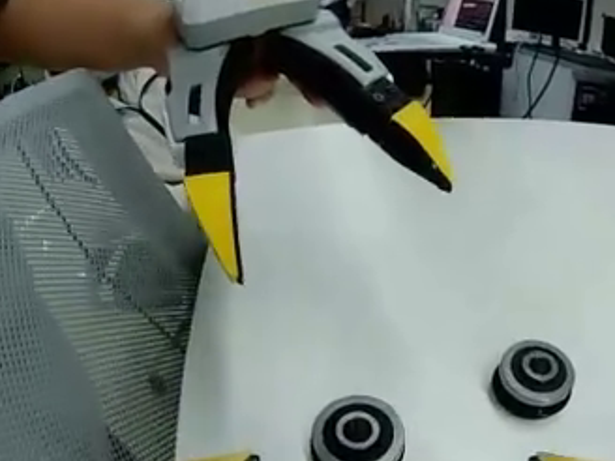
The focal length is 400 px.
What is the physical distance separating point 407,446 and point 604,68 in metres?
2.216

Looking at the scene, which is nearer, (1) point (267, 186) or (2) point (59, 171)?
(2) point (59, 171)

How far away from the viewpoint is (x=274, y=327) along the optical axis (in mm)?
244

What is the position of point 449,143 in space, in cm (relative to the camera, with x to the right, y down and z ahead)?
(18.2, -11.8, 48.9)

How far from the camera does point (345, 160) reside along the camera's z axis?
1.506ft

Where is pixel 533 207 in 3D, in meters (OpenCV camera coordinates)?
(0.215, -0.027, 0.337)

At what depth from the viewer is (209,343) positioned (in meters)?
0.239

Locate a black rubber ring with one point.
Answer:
(319, 443)

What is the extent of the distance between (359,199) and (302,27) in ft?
0.650

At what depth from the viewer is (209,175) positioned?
0.177 meters

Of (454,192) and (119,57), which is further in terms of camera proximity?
(454,192)

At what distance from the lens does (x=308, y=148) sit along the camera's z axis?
1.647ft

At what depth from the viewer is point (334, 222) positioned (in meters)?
0.343

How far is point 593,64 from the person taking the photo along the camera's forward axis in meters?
1.548

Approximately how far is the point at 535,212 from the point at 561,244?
0.174ft

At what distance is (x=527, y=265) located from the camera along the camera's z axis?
264 mm

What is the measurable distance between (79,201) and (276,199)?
7.82 inches

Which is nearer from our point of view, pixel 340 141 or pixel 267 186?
pixel 267 186
